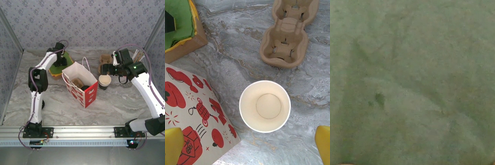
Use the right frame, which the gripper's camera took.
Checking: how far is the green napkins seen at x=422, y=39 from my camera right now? About 7.2 cm from the camera.
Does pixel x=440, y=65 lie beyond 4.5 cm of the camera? yes
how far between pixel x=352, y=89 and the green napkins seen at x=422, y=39 I'd say 2.1 cm.
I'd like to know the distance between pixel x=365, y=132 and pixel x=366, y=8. Roughly 3.1 cm in a straight line.
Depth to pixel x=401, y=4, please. 7.0 cm, roughly.
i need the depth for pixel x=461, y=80 Estimated at 7.4 cm.
